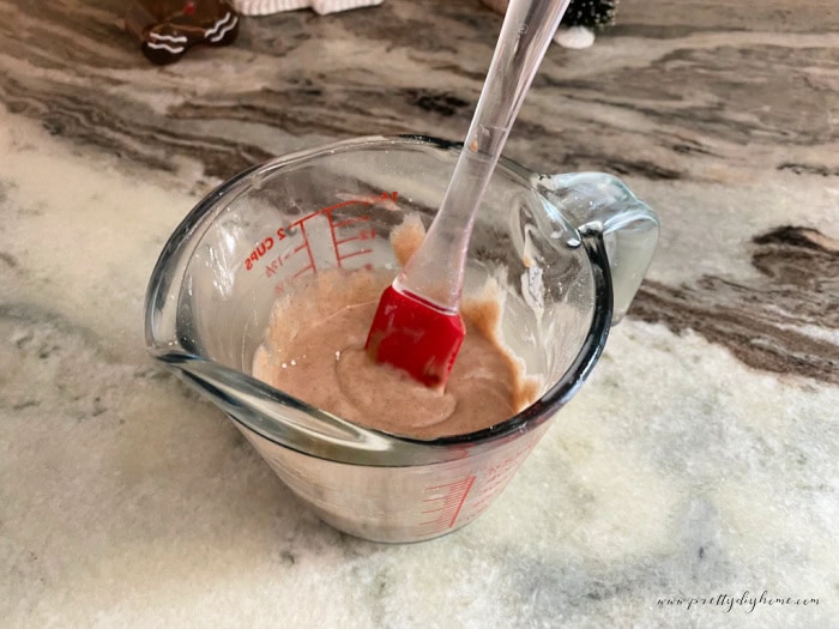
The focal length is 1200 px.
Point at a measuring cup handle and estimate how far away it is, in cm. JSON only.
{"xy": [613, 224], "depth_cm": 36.9}
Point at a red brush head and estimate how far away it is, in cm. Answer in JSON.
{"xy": [415, 337], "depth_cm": 39.9}
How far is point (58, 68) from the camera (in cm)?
54.6
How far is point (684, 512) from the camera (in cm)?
40.3
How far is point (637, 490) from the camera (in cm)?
40.7
